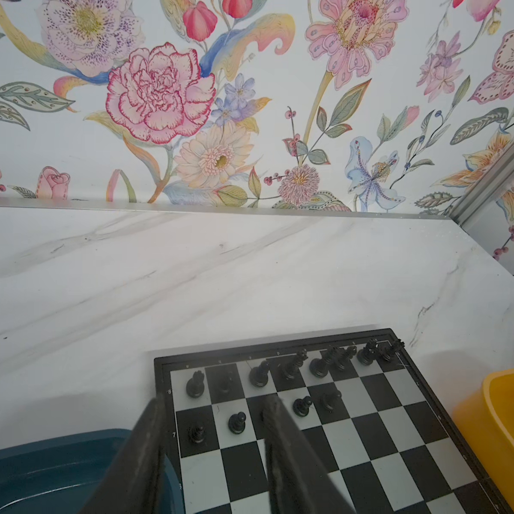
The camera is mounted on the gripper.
Question: Of the two sideways gaps around the chessboard at pixel (392, 450), is the gap to the left border the larger one?
Answer: yes

Question: I want a half-size crop that excludes the part of the dark teal tray at pixel (41, 477). Which half do I discard, right or left?
Answer: left

